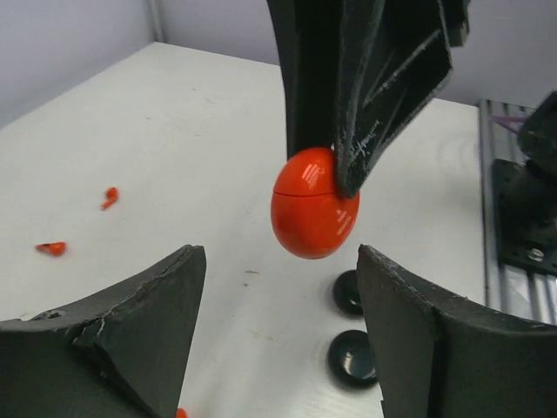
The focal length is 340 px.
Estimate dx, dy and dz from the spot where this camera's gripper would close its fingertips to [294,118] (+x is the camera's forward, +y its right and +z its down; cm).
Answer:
(0.0, 0.7, -5.9)

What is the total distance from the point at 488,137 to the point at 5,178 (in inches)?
28.06

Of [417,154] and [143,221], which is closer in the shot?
[143,221]

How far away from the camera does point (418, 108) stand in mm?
154

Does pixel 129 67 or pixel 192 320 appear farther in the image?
pixel 129 67

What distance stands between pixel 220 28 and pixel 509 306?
28.76 inches

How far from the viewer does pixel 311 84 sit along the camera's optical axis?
0.499 feet

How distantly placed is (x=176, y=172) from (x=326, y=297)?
0.263 metres

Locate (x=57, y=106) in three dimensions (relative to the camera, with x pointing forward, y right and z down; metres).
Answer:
(0.568, -0.373, -0.178)

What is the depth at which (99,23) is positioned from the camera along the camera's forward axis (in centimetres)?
65.2

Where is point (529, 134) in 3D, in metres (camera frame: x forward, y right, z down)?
(0.364, 0.271, -0.084)

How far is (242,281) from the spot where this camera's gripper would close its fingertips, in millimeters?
211

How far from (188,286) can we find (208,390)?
19.4 cm

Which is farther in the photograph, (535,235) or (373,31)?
(535,235)

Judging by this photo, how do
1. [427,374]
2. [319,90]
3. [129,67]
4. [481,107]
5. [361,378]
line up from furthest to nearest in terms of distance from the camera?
[129,67] > [481,107] > [361,378] > [319,90] > [427,374]

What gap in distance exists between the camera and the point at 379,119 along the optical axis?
0.475ft

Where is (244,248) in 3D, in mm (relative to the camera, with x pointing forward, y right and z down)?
(379, -37, 40)

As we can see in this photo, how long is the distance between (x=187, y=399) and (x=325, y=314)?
0.141 meters

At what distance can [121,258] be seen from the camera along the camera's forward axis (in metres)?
0.364

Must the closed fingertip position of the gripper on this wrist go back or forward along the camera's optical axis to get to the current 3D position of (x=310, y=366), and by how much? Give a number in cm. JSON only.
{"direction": "forward", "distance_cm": 14.4}

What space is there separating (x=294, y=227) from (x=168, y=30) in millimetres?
825

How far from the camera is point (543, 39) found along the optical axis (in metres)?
0.556

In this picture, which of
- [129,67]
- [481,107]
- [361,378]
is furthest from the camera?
[129,67]

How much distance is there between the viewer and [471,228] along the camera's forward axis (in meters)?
0.412

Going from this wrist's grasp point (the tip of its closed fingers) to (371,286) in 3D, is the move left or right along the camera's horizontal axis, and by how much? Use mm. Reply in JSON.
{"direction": "right", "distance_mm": 33}

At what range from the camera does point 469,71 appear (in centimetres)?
62.3

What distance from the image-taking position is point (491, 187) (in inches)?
18.16
